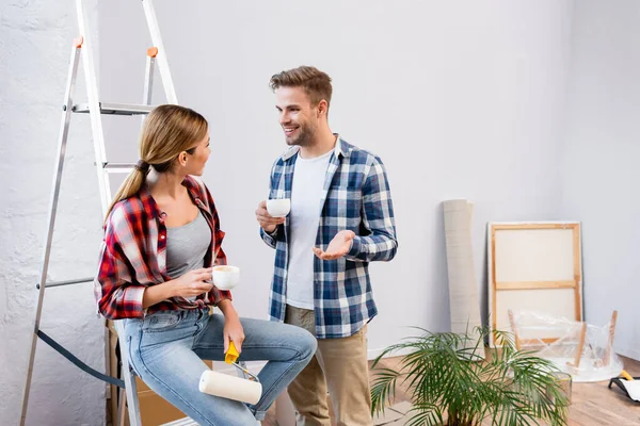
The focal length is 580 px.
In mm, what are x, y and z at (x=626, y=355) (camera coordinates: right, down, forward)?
(2118, 983, 4035)

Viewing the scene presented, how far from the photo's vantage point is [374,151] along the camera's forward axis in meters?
3.87

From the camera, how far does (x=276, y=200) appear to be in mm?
1896

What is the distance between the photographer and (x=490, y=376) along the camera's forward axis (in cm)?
229

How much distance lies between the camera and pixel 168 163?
1621 millimetres

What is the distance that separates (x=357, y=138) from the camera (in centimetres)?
380

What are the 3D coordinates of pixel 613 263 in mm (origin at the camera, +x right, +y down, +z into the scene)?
(2081, 359, 4137)

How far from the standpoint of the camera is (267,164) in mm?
3520

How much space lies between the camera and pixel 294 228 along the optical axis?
7.00ft

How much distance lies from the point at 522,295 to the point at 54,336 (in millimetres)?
3133

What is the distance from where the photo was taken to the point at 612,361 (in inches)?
146

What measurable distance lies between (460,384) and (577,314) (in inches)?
103

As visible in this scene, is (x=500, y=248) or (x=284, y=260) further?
(x=500, y=248)

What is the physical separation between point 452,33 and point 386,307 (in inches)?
76.7

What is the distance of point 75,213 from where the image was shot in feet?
9.07

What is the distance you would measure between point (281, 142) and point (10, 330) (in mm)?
1766

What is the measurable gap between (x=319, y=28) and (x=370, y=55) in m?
0.40

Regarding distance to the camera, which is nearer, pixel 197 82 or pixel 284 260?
pixel 284 260

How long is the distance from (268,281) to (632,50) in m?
2.89

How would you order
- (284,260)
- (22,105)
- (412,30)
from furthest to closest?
(412,30)
(22,105)
(284,260)

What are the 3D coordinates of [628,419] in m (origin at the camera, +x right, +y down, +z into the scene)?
(1.60, 1.07, 3.03)

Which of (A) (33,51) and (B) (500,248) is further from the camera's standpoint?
(B) (500,248)

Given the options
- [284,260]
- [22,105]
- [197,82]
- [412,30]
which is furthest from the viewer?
[412,30]
